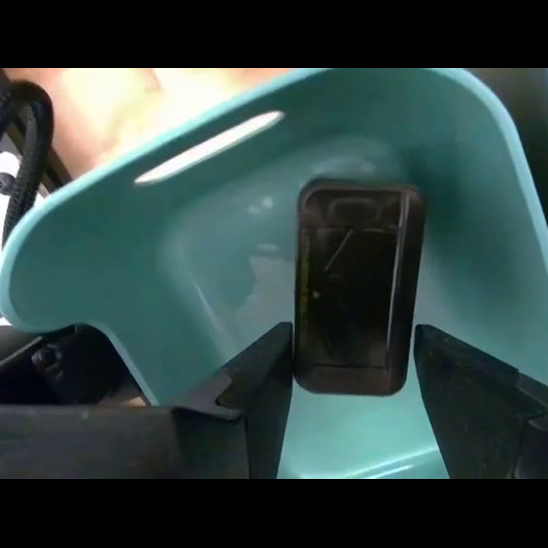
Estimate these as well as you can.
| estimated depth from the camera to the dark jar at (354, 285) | 9.4 centimetres. |
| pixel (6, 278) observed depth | 10.8 centimetres. |
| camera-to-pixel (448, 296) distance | 17.1 centimetres. |
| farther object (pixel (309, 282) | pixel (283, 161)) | Pixel (283, 161). |
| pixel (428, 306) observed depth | 17.5 centimetres. |
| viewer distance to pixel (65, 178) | 18.4 centimetres. |
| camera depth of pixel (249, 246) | 17.6 centimetres. |
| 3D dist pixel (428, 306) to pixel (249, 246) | 9.2 centimetres. |
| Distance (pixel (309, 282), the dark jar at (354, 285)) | 1.1 centimetres. |
